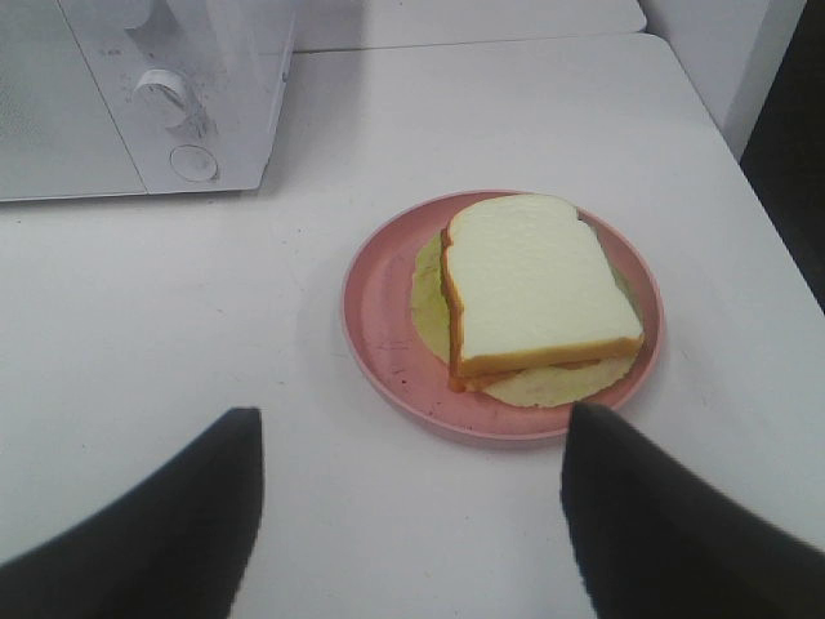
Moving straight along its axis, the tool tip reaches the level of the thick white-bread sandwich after 0.263 m.
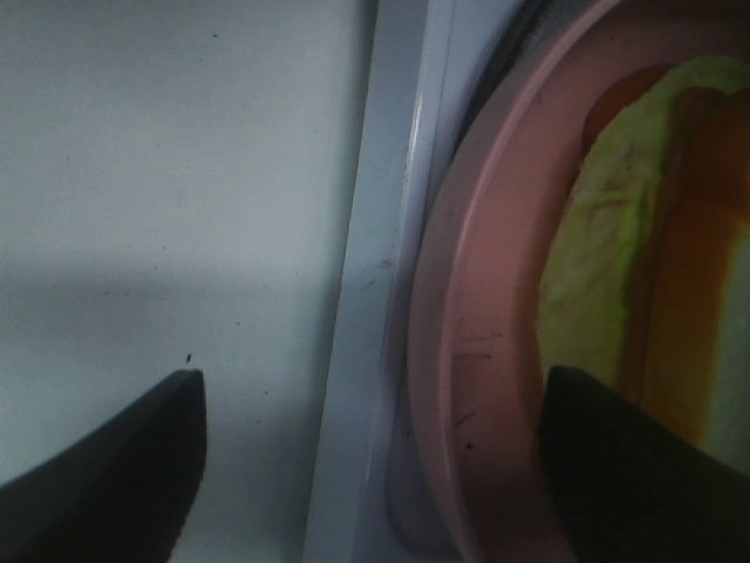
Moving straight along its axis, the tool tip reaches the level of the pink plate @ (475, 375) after 0.047 m.
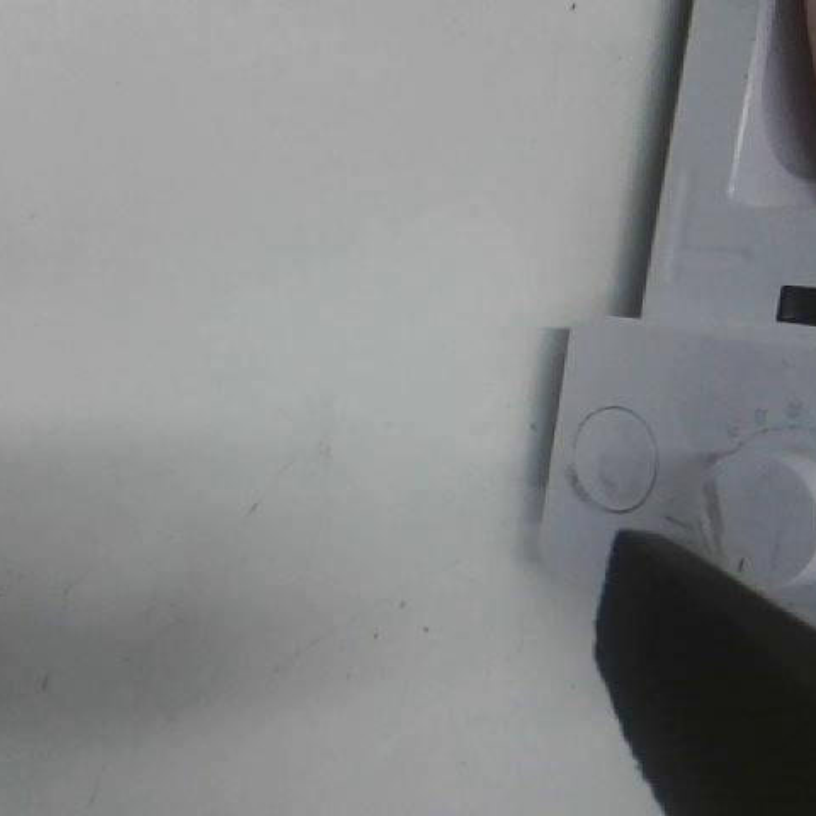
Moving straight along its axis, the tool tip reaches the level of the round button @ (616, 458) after 0.167 m.
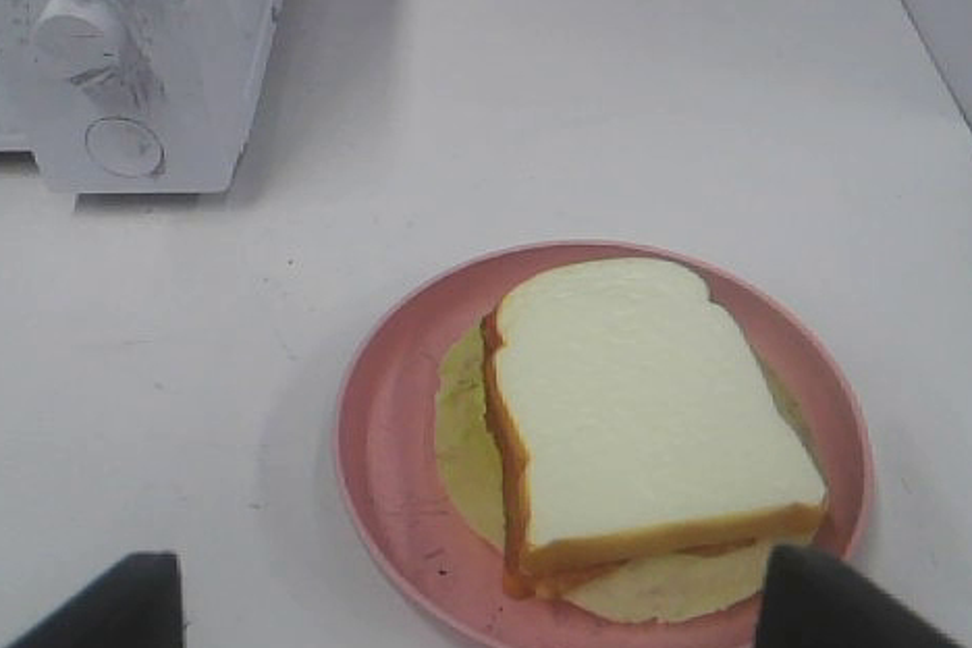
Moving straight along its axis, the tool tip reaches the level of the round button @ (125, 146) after 0.411 m.
